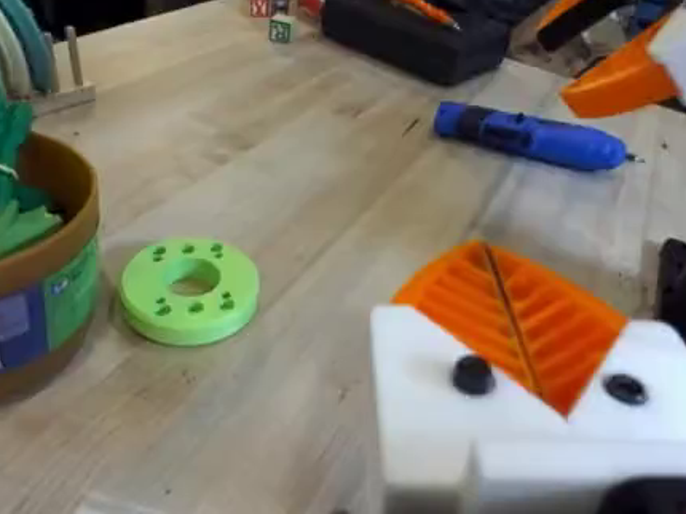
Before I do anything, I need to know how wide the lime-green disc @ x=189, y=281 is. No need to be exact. roughly 8 cm
